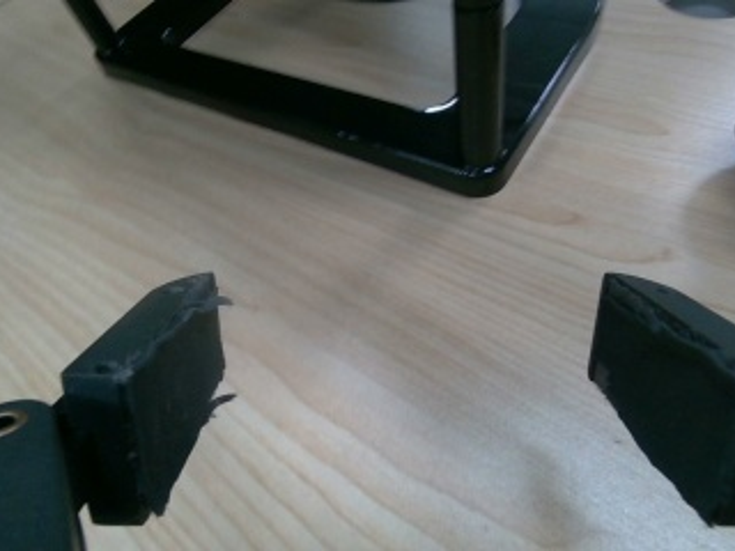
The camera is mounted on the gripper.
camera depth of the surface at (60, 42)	349 millimeters
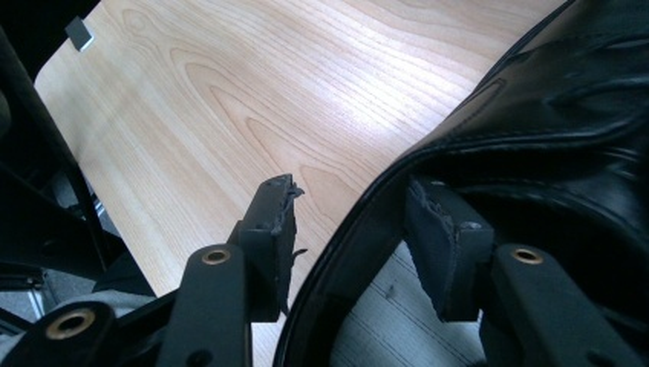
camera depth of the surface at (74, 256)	383 millimeters
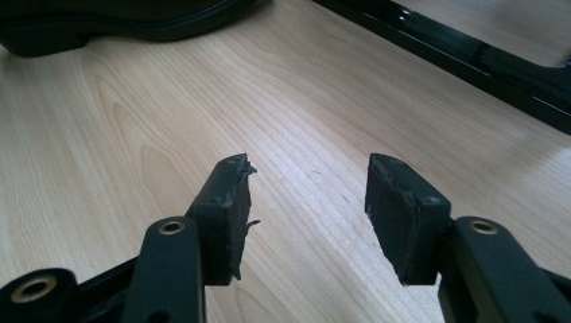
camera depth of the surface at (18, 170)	225 millimeters
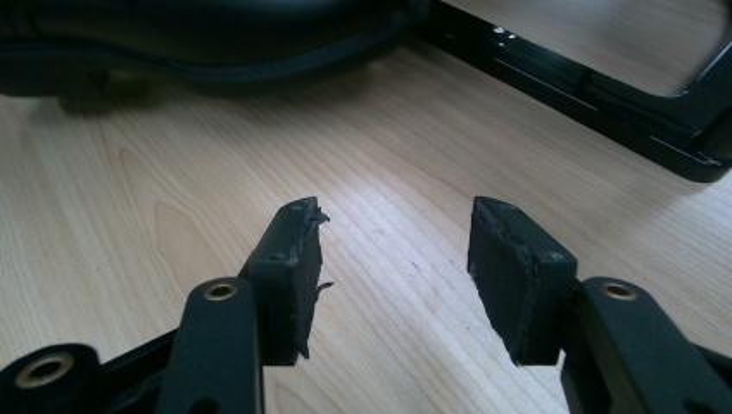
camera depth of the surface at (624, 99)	203 millimeters
